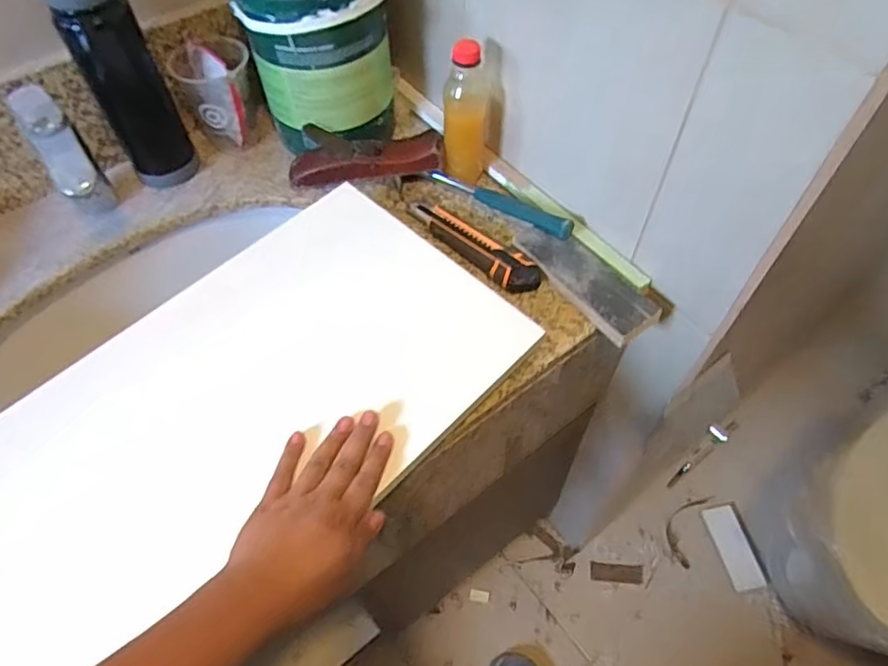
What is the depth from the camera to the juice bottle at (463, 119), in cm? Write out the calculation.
Opposite edges: (466, 37), (466, 183)
Actual span parallel to the image plane ≈ 17.3 cm
Apparent span = 183 - 37 = 146 px
Focal length ≈ 590 px
Distance = focal length * actual span / apparent span = 590 * 17.3 / 146 = 69.9 cm
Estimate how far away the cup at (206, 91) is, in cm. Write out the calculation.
Opposite edges: (219, 36), (219, 143)
Actual span parallel to the image plane ≈ 14.1 cm
Apparent span = 143 - 36 = 107 px
Distance = focal length * actual span / apparent span = 590 * 14.1 / 107 = 77.7 cm
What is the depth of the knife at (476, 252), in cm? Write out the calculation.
Opposite edges: (417, 203), (535, 291)
Actual span parallel to the image plane ≈ 17.4 cm
Apparent span = sqrt((535 - 417)^2 + (291 - 203)^2) = 147 px
Distance = focal length * actual span / apparent span = 590 * 17.4 / 147 = 69.8 cm
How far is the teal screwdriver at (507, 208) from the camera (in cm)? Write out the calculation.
Opposite edges: (426, 172), (571, 235)
Actual span parallel to the image plane ≈ 19.3 cm
Apparent span = sqrt((571 - 426)^2 + (235 - 172)^2) = 158 px
Distance = focal length * actual span / apparent span = 590 * 19.3 / 158 = 72.1 cm
